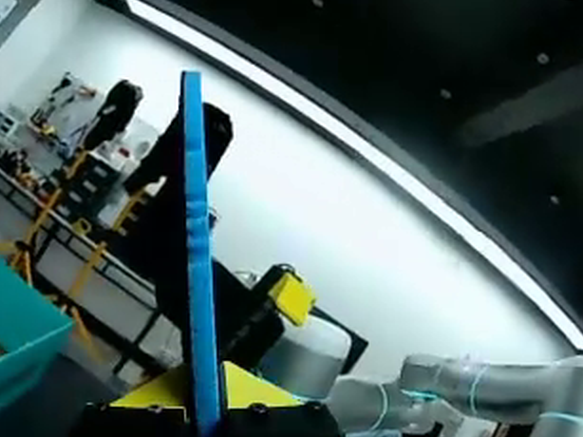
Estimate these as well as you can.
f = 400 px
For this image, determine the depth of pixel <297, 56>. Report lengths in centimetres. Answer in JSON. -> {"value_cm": 311}
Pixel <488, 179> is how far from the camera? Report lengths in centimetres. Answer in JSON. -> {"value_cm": 330}
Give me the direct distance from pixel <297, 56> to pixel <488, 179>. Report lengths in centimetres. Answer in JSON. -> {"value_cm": 199}
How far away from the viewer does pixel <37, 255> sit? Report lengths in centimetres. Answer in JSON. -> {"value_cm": 292}
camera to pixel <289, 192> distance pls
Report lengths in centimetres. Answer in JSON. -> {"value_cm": 333}
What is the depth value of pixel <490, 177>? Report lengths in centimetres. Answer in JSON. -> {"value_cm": 330}
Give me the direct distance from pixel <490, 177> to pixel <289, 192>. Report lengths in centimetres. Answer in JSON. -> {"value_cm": 184}
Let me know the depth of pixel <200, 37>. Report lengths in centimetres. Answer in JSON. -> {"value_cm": 293}
